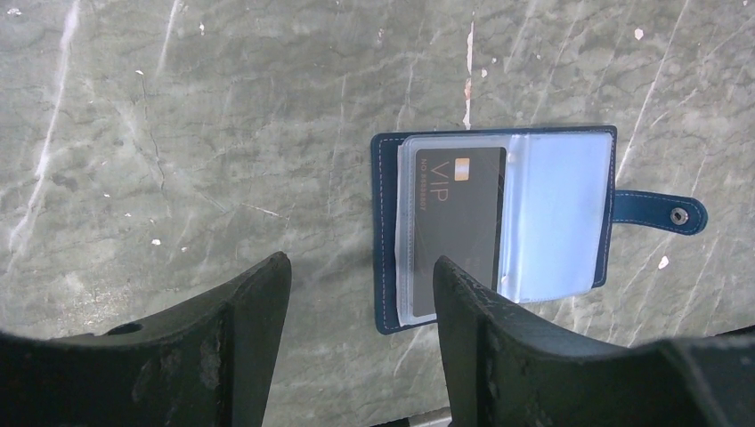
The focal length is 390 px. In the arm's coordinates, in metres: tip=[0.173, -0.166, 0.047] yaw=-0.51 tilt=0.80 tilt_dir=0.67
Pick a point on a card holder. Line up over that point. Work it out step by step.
Card holder: at (675, 213)
Spot straight below the gripper: (332, 238)
Offset right in the image ≈ 0.192 m
Offset up in the image ≈ 0.010 m
Image right, in the arm's axes = (cos(yaw), sin(yaw)) = (cos(-0.51), sin(-0.51)) = (0.873, -0.488)
Image up, in the arm's axes = (-sin(yaw), cos(yaw)) = (0.488, 0.873)
Move = offset right * image right + offset up * image up = 0.192 * (0.873, -0.488) + 0.010 * (0.488, 0.873) = (0.172, -0.085) m
Target = tip + move = (0.173, -0.166) + (0.172, -0.085) = (0.345, -0.251) m
Distance to move = sqrt(0.172^2 + (-0.085)^2) = 0.192 m
Lined up before the move (within 0.02 m)? 0.192 >= 0.02, so no
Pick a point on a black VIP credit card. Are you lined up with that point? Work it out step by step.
Black VIP credit card: at (459, 173)
Spot straight below the gripper: (332, 238)
Offset right in the image ≈ 0.062 m
Offset up in the image ≈ 0.032 m
Image right, in the arm's axes = (cos(yaw), sin(yaw)) = (cos(-0.51), sin(-0.51)) = (0.873, -0.488)
Image up, in the arm's axes = (-sin(yaw), cos(yaw)) = (0.488, 0.873)
Move = offset right * image right + offset up * image up = 0.062 * (0.873, -0.488) + 0.032 * (0.488, 0.873) = (0.070, -0.002) m
Target = tip + move = (0.173, -0.166) + (0.070, -0.002) = (0.243, -0.168) m
Distance to move = sqrt(0.070^2 + (-0.002)^2) = 0.070 m
Lined up (within 0.02 m)? 0.070 >= 0.02, so no
